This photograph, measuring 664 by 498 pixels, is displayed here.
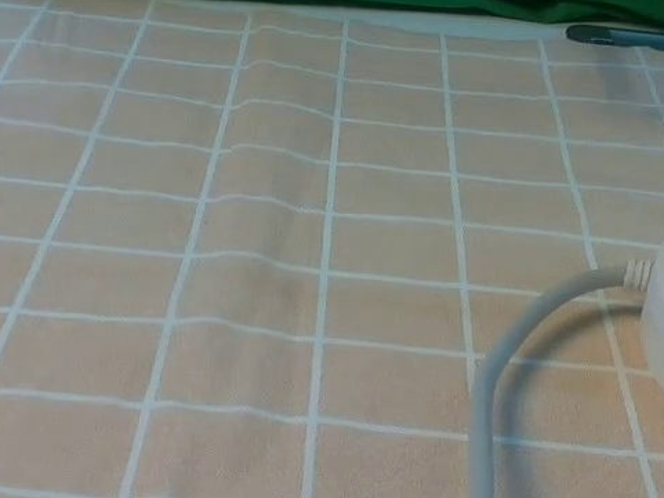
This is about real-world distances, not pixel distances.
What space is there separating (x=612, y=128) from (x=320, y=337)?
20.7 cm

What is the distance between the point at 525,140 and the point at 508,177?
3.4 cm

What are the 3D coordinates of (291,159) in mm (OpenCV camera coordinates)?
(-16, -36, 496)

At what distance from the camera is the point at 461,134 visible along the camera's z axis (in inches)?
20.73

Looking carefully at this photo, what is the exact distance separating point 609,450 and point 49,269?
0.630ft

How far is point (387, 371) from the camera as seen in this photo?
38.7 cm

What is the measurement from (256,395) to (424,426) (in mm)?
51

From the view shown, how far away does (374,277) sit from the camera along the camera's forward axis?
16.96 inches

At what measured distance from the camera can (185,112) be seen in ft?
1.72

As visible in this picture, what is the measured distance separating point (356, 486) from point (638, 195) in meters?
0.21

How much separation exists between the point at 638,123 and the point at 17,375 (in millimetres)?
302

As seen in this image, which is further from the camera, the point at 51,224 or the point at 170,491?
the point at 51,224

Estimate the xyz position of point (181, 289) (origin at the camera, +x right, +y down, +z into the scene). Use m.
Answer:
(-0.050, 0.013, 0.416)

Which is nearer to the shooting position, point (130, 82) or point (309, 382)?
point (309, 382)

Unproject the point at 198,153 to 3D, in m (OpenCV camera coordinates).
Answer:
(-0.053, -0.038, 0.495)

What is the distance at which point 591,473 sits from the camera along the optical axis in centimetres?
35.5

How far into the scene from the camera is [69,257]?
427mm

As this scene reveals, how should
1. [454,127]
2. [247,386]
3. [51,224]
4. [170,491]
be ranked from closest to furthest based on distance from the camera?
[170,491], [247,386], [51,224], [454,127]

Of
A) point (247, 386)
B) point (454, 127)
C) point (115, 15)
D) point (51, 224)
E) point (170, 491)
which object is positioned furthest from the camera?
point (115, 15)

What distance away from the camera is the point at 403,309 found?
0.42 metres

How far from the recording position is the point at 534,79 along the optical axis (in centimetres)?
58.1

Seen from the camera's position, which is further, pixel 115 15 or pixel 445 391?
pixel 115 15

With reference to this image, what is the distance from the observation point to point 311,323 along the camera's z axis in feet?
1.33
